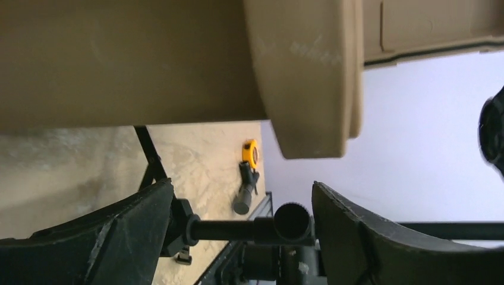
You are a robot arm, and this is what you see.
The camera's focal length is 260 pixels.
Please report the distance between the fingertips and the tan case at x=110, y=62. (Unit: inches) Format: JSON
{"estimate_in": 3.6}

